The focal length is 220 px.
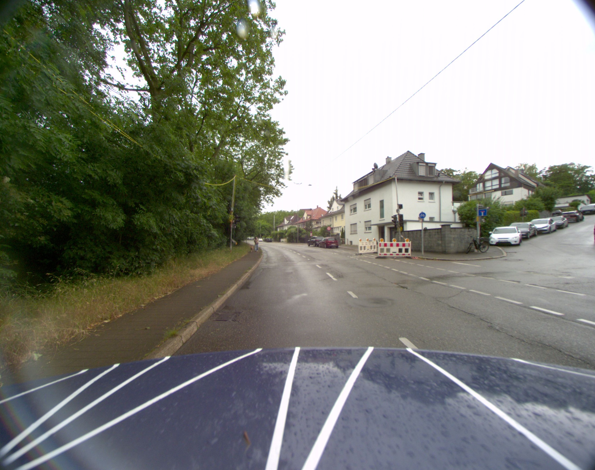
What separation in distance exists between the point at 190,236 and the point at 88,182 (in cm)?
678

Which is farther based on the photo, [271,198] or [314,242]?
[314,242]

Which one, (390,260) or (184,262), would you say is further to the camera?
(390,260)

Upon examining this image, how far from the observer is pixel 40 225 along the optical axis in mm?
3654

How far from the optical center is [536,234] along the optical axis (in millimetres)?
21882

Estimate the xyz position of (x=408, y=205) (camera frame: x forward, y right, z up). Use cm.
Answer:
(2420, 1238, 328)

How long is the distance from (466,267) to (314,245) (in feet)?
79.7

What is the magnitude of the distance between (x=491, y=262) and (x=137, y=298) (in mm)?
15324

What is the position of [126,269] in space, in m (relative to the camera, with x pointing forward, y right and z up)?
(6.55, -5.17, -1.04)

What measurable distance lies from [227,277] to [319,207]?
6907cm

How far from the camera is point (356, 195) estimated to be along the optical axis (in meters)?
32.0

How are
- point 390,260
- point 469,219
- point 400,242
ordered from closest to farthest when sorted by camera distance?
point 390,260
point 400,242
point 469,219

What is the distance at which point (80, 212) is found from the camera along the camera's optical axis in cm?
456

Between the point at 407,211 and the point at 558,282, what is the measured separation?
18295mm

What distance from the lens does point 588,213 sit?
1619 inches

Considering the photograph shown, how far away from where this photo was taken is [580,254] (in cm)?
1212

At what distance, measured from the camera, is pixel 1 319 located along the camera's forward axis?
3.63 m

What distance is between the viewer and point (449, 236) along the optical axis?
1411 cm

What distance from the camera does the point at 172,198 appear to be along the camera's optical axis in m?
5.71

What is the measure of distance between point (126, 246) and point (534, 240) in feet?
95.7

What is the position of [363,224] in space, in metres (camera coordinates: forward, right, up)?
(30.08, 9.24, 1.48)

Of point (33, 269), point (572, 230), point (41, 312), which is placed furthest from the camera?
point (572, 230)

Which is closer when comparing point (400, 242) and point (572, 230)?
point (400, 242)
